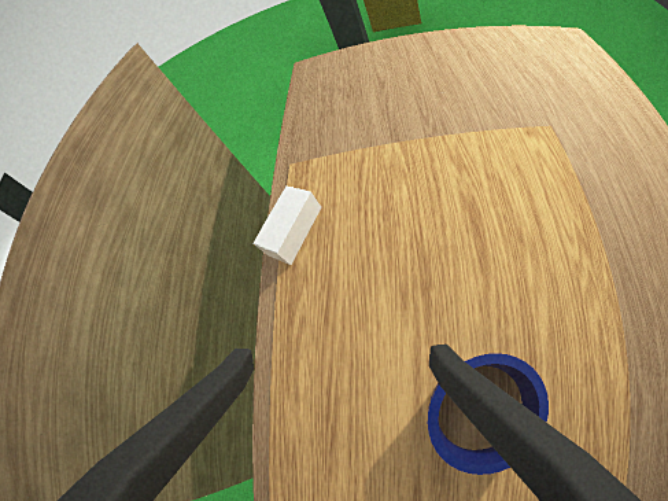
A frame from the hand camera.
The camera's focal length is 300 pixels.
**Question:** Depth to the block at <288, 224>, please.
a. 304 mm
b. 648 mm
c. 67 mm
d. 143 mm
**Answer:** a. 304 mm

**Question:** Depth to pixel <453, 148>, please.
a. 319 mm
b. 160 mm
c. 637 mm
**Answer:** a. 319 mm

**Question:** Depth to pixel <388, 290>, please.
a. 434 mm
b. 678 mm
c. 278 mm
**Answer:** c. 278 mm

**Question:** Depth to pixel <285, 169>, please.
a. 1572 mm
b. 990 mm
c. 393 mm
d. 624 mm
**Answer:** c. 393 mm

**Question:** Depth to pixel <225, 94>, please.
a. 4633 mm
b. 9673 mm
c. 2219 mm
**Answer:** c. 2219 mm

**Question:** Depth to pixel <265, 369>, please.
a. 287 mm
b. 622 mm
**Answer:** a. 287 mm

